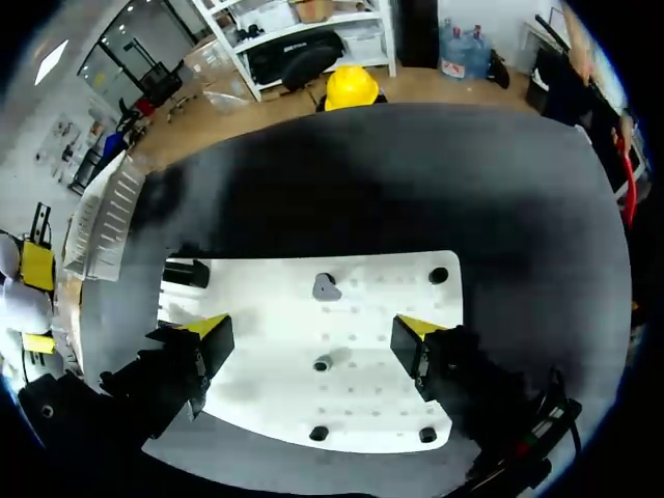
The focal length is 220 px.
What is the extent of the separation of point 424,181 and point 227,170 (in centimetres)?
22.4

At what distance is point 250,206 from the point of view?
21.7cm

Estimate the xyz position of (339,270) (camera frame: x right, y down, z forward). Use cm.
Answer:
(1.5, 2.1, 16.3)

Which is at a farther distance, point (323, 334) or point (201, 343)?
point (323, 334)

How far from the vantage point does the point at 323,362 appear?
0.135 metres

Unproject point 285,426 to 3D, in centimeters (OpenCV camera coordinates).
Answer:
(-2.7, 15.0, 12.9)

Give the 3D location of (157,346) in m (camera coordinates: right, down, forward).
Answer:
(-0.056, 0.036, 0.054)

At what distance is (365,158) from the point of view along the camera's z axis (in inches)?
7.85

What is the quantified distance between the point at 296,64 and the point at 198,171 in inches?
30.31

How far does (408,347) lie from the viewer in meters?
0.082

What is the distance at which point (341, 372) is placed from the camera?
13.6 cm

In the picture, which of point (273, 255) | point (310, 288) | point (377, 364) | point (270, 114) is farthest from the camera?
point (270, 114)

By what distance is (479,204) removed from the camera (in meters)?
0.154

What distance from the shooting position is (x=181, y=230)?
23.9 centimetres

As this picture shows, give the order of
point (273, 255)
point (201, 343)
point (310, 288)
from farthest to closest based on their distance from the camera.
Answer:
point (273, 255), point (310, 288), point (201, 343)

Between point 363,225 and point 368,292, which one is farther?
point 363,225

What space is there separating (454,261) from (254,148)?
0.248 m

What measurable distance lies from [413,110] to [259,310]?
0.265 meters

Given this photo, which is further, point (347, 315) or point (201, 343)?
point (347, 315)

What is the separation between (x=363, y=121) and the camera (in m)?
0.217

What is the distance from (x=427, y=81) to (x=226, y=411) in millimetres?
1971

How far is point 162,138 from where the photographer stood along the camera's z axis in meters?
2.029

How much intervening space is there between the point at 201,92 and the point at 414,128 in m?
3.245
